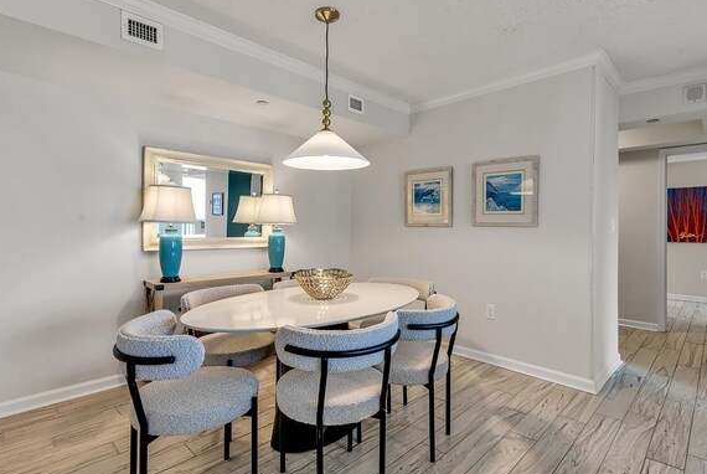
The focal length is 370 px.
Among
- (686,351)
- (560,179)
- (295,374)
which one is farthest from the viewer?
(686,351)

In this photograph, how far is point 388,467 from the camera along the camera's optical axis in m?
1.88

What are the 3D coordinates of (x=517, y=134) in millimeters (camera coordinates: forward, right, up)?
(3017, 1370, 852)

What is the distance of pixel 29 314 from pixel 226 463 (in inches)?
66.7

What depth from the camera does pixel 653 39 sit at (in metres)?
2.34

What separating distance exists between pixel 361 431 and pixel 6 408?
2.24 m

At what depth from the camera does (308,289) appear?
86.4 inches

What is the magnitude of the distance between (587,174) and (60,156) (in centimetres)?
370

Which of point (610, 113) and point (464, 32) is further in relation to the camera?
point (610, 113)

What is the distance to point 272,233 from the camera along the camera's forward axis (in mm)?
3509

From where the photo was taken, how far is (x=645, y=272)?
4.14m

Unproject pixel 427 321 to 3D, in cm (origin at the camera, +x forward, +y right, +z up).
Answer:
(180, 36, -41)

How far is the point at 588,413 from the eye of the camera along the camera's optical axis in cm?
235

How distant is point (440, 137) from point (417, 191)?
58 cm

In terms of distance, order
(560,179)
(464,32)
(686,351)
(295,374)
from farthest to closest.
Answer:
(686,351), (560,179), (464,32), (295,374)

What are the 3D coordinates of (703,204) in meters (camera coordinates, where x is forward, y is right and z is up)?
(5.58, 5.49, 0.52)

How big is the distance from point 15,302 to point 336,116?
2.57 m

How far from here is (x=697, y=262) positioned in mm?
5588

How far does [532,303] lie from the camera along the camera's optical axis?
2964 mm

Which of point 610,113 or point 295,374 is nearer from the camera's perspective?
point 295,374

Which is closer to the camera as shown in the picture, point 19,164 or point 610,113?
point 19,164

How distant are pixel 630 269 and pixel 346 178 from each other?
11.6 ft

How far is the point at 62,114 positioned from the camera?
259 cm
